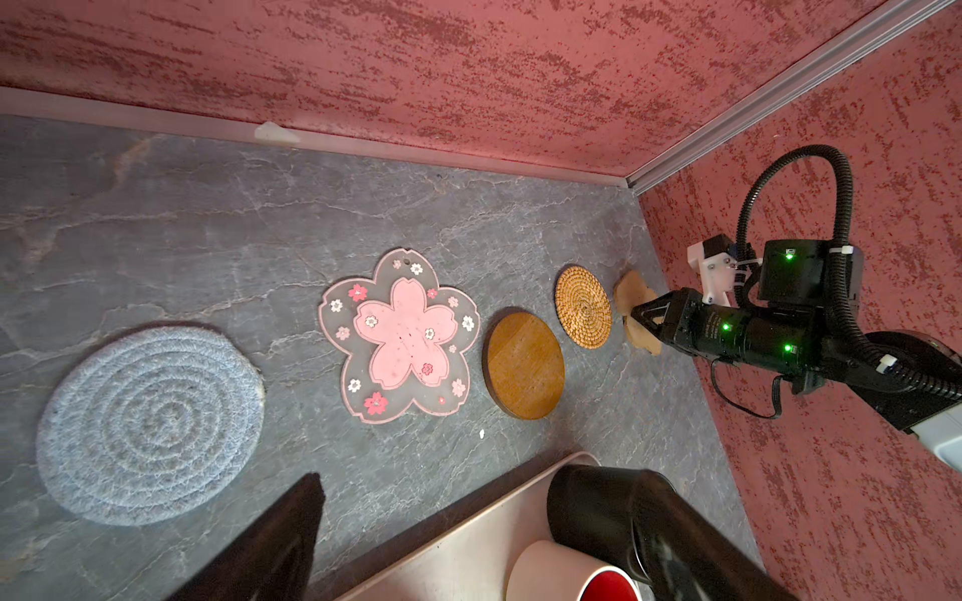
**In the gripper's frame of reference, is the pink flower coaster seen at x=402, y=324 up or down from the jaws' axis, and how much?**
down 7.5 cm

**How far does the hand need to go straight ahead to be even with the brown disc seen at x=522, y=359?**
23.8 cm

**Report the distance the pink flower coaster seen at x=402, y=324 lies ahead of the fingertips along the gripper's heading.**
20.9 cm

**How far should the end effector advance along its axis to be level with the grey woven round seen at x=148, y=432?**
8.5 cm

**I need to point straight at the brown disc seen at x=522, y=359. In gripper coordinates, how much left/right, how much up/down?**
right 5.0 cm, down 13.5 cm

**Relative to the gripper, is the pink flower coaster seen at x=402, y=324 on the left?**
yes

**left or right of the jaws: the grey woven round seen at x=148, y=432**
left

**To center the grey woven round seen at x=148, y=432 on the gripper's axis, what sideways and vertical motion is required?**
left 19.9 cm, down 7.2 cm

